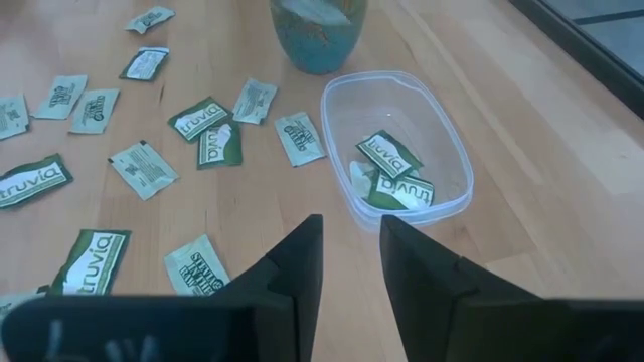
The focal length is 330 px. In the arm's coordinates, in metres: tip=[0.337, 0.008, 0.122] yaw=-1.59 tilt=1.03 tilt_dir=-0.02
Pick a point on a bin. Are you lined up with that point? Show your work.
Bin: at (403, 105)
Going straight down, the gripper lands at: (338, 332)
Error right in the picture ≈ 0.068 m
Error up in the picture ≈ 0.199 m
Picture right, in the arm's axes = (cos(yaw), sin(yaw)) = (cos(-1.59), sin(-1.59)) = (-0.019, -1.000)
Picture up, in the arm's axes = (-sin(yaw), cos(yaw)) = (1.000, -0.019)
Move = error right × picture right + error up × picture up = 0.068 × (-0.019, -1.000) + 0.199 × (1.000, -0.019) = (0.198, -0.072) m
New position = tip + move = (0.337, 0.008) + (0.198, -0.072) = (0.535, -0.064) m
Distance to move = √(0.198² + (-0.072)²) = 0.211 m
Lined up (within 0.02 m)? 0.211 ≥ 0.02, so no
